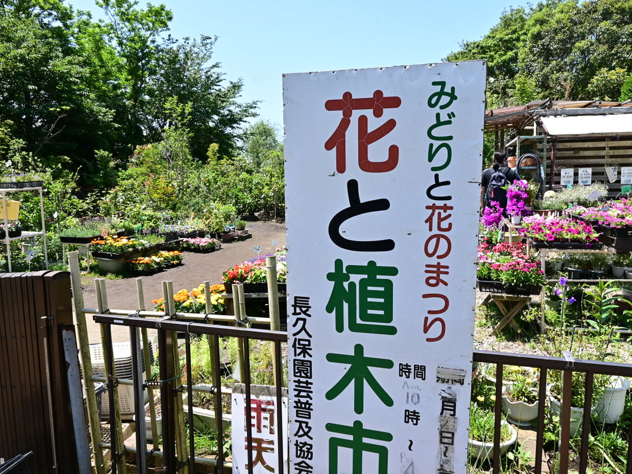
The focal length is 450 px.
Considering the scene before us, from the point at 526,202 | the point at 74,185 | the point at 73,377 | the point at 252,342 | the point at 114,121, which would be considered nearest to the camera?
the point at 73,377

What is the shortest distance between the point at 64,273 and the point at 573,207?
263 inches

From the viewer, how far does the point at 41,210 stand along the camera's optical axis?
29.9 ft

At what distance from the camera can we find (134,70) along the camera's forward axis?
28.0m

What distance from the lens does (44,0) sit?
2387cm

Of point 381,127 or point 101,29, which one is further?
point 101,29

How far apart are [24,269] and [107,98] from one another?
1888 centimetres

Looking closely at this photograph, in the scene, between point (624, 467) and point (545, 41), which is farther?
point (545, 41)

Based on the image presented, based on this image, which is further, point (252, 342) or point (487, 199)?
point (487, 199)

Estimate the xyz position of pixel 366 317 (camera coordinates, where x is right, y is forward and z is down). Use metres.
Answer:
(0.19, 1.71, 0.31)

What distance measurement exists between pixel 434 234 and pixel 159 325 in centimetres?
137

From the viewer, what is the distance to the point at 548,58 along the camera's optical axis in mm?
26162

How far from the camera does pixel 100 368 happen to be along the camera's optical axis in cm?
337

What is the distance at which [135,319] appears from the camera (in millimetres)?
2261

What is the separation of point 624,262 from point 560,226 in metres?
2.53

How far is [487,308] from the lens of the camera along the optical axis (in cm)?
562

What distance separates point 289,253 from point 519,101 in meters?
23.8

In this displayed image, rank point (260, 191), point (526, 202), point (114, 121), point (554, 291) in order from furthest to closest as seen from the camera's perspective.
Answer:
point (114, 121)
point (260, 191)
point (526, 202)
point (554, 291)

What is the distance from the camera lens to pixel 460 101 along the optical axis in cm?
153

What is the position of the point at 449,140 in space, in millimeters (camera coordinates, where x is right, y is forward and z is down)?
(462, 1564, -334)

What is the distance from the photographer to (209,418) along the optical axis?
3195 millimetres

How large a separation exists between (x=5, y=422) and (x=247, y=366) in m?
1.47

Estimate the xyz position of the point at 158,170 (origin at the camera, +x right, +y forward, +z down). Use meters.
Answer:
(-5.23, 14.97, -2.19)
